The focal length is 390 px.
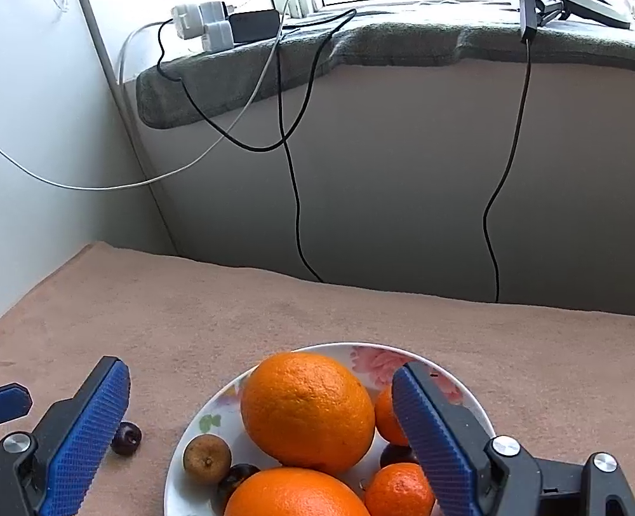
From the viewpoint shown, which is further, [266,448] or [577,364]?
[577,364]

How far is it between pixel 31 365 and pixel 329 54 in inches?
17.16

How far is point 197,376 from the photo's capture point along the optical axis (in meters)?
0.28

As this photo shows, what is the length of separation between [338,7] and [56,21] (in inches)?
33.36

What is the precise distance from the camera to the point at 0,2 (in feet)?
0.91

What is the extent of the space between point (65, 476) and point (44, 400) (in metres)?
0.29

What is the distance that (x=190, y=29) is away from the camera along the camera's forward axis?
0.41 m

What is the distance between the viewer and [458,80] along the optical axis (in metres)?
0.32

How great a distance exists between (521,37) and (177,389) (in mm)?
413

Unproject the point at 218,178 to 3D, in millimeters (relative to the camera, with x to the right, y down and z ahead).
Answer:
(-131, -108, 505)

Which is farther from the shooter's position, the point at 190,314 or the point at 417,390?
the point at 190,314

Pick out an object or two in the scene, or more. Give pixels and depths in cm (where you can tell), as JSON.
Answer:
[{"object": "dark cherry", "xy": [238, 479]}, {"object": "brown longan", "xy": [206, 458], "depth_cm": 17.7}]

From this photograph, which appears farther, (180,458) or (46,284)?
(46,284)

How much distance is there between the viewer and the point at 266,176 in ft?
1.54

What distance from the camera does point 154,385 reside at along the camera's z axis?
0.28 meters

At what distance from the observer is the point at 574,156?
31.2cm

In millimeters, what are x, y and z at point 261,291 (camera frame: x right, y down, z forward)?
(-50, 30, 350)

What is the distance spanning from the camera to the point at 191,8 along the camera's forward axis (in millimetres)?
397
